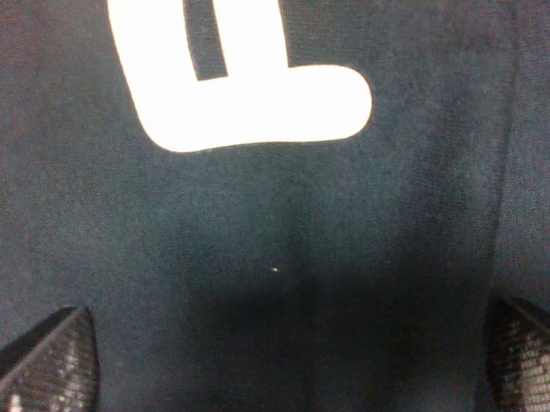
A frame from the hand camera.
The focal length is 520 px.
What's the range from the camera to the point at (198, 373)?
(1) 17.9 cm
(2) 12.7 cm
2
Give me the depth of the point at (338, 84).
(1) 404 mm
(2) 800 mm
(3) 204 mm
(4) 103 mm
4
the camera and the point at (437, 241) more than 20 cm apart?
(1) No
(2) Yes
1
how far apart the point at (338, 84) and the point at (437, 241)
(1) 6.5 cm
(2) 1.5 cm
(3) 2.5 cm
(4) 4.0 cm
4
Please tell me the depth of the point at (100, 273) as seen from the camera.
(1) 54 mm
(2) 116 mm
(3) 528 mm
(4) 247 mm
2
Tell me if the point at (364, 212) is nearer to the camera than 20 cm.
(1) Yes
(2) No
1
